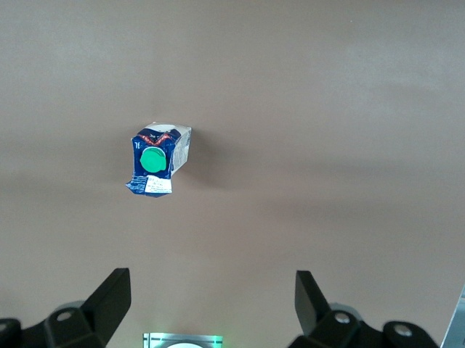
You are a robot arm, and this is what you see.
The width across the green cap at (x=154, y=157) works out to 3.4 centimetres.
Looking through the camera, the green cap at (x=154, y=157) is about 36.9 centimetres away.
